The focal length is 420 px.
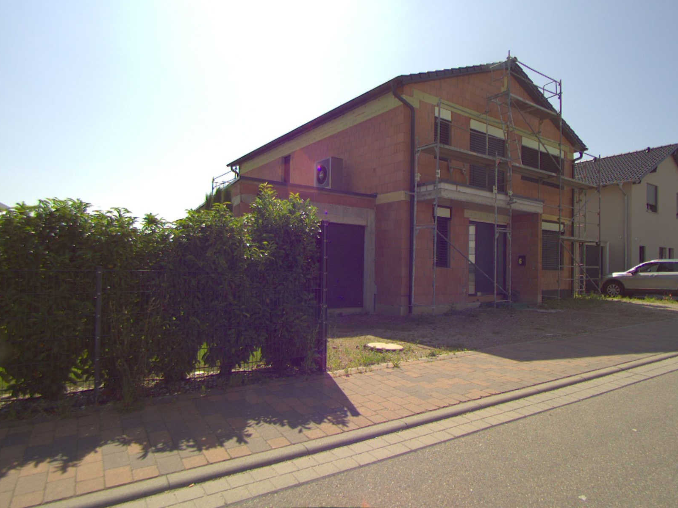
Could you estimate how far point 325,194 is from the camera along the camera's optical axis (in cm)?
1123

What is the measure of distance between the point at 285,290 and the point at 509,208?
10.7 metres

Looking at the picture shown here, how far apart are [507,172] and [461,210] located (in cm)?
164

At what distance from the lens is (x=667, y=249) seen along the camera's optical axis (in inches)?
938

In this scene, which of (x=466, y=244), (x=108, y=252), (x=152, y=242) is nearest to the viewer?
(x=108, y=252)

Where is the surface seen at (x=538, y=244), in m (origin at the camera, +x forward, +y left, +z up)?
(15.72, -7.46, 0.33)

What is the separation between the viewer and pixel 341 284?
38.7 ft

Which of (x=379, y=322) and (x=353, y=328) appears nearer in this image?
(x=353, y=328)

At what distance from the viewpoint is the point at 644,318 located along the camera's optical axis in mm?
10481

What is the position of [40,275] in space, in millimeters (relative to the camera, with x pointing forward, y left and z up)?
(4050, 2927, -204)

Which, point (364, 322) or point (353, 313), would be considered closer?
point (364, 322)

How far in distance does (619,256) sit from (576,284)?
5.97 meters

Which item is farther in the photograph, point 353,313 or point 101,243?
point 353,313

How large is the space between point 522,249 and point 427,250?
4.01 metres

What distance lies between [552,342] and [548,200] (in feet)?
33.8

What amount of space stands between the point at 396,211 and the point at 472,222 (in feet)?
11.0

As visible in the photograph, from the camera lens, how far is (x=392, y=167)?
11552 millimetres

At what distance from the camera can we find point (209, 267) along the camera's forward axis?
4.68 metres

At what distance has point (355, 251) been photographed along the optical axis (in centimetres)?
1209

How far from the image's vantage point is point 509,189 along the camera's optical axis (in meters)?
14.4

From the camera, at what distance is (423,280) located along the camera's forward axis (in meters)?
11.9

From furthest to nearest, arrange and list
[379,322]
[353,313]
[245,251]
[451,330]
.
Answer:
[353,313] → [379,322] → [451,330] → [245,251]

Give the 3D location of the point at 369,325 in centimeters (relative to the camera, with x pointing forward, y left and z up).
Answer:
(957, -69, -158)
